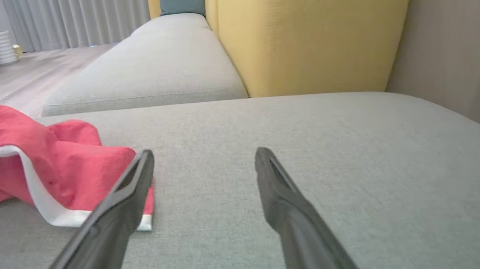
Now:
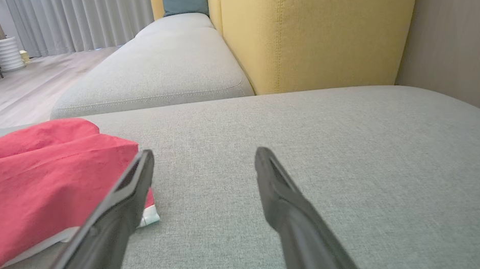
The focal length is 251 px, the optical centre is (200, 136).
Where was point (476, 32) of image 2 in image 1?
[465, 43]
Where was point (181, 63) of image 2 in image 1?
[176, 63]
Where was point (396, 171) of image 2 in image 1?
[382, 176]
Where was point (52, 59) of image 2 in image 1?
[46, 55]
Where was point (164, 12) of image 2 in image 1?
[161, 12]
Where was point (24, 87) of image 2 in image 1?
[16, 82]
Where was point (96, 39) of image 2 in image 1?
[91, 36]
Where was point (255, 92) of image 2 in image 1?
[249, 94]
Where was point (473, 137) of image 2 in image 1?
[458, 145]
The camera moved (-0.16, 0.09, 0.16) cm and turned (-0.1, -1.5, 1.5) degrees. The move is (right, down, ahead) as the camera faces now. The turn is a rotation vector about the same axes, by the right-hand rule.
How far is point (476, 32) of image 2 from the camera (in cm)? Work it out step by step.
Same point in image 1: (465, 43)
Lens distortion: too large to triangulate
Estimated depth ≈ 40.3 cm
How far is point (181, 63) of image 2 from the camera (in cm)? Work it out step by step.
Same point in image 1: (176, 63)
Lens distortion: small
Corrected for the turn = (176, 63) rotated by (0.1, 1.5, -1.5) degrees = (181, 63)
Shift in x = 181 - 181 = 0 px, too small to triangulate
Estimated depth ≈ 75.6 cm
